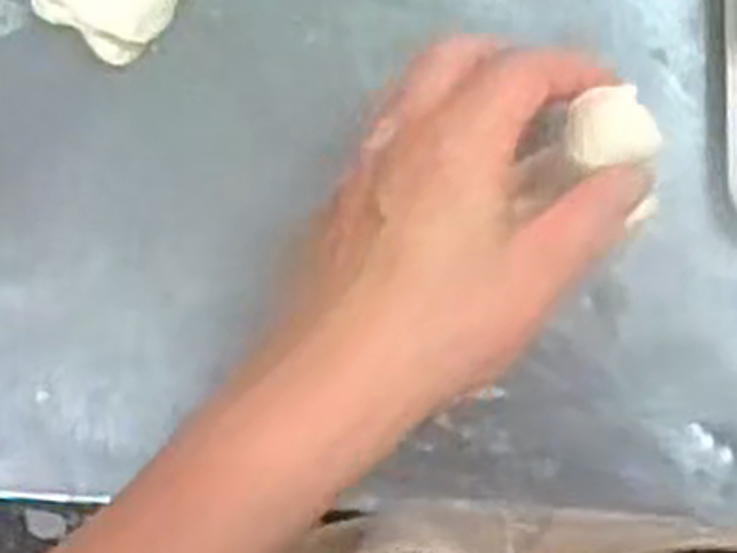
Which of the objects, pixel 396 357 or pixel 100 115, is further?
pixel 100 115

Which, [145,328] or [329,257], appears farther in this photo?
[145,328]

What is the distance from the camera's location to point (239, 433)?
362 millimetres

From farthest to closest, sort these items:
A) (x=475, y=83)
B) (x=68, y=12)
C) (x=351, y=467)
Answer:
(x=68, y=12), (x=475, y=83), (x=351, y=467)

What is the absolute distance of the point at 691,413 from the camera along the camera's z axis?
19.44 inches

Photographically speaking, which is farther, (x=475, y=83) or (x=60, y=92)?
(x=60, y=92)

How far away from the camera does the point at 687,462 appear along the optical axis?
0.496 meters

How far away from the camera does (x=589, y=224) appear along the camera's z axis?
1.345ft

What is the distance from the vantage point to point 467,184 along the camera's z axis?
387 mm

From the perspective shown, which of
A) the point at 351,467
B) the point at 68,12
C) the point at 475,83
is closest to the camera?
the point at 351,467

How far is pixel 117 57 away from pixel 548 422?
0.198 meters

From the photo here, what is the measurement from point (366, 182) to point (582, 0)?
13.5 cm

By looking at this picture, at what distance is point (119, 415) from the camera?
0.527 meters

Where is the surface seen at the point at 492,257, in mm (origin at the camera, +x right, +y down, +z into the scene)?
(34, -5, 388)

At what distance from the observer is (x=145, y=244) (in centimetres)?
51.7

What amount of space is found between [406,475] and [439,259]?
5.89 inches

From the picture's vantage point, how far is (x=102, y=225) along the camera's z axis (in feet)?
1.694

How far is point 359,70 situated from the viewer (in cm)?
50.2

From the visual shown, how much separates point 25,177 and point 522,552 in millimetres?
234

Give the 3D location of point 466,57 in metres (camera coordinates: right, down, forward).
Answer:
(0.029, -0.065, 0.417)

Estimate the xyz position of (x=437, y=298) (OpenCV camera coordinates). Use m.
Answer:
(0.018, 0.006, 0.379)

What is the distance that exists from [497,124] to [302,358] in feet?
0.281
